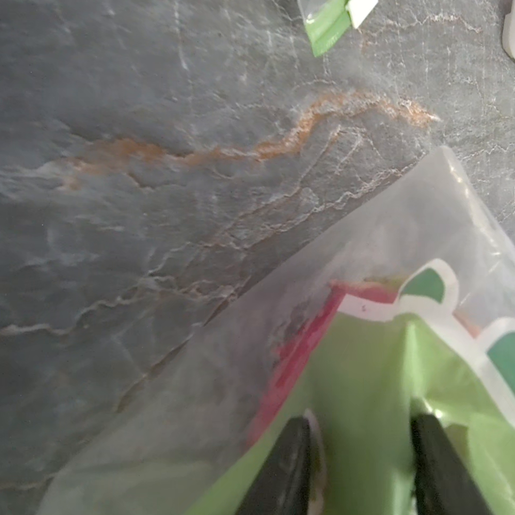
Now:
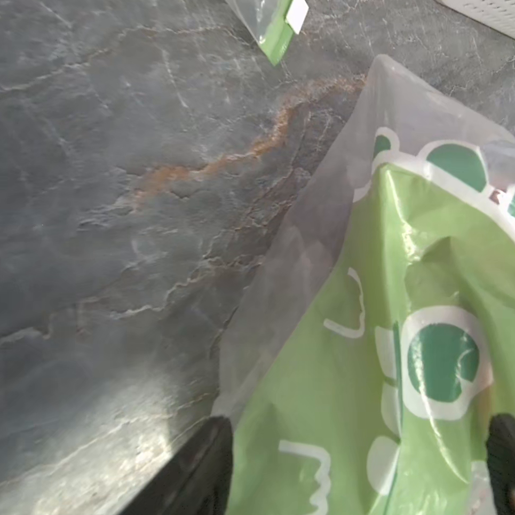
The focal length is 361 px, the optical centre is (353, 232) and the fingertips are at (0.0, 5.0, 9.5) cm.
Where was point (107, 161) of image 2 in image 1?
[44, 107]
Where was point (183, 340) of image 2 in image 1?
[85, 380]
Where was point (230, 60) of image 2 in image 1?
[261, 30]
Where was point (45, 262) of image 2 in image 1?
out of view
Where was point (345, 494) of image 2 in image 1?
out of view
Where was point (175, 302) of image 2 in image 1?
[90, 327]
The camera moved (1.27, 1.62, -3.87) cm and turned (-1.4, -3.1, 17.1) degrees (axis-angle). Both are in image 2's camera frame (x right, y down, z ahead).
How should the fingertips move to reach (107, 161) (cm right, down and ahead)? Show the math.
Same point in image 1: (44, 107)
Lens distortion: small
With the camera's turn undone = (44, 107) rotated by (1.4, 3.1, -17.1) degrees = (52, 193)
Disparity in x = 52 - 107 = -55 px
Pixels from centre = 52 - 353 = -301 px
Depth = (focal length * move right - pixels from centre * move ahead) / disparity = (361 * 1.27 - (-301) * (-3.87)) / (-55) = (458.47 - 1164.87) / (-55) = -706.4 / (-55) = 12.8 cm
Right of the camera = (x - centre x) * depth / focal length = (107 - 353) * 12.8 / 361 = -8.7 cm
Down from the camera = (y - centre y) * depth / focal length = (161 - 232) * 12.8 / 361 = -2.5 cm
From the fingertips = (right, down, depth) - fingertips = (-8.7, -2.5, 12.8) - (0.0, 5.0, 9.5) = (-8.7, -7.5, 3.3) cm
Between the fingers? no
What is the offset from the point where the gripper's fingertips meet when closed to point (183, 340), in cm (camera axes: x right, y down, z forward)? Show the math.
Same point in image 1: (85, 380)
Lens distortion: small
With the camera's turn undone = (85, 380) rotated by (1.4, 3.1, -17.1) degrees = (167, 431)
Disparity in y = 431 - 340 = 91 px
Pixels from centre = 431 - 232 = 199 px
Depth = (focal length * move down - pixels from centre * move ahead) / disparity = (361 * 1.62 - 199 * (-3.87)) / 91 = (584.82 - (-770.13)) / 91 = 1354.95 / 91 = 14.9 cm
Right of the camera: about -7.0 cm
Down from the camera: about 4.2 cm
From the fingertips = (right, down, depth) - fingertips = (-7.0, 4.2, 14.9) - (0.0, 5.0, 9.5) = (-7.0, -0.8, 5.4) cm
Between the fingers? no
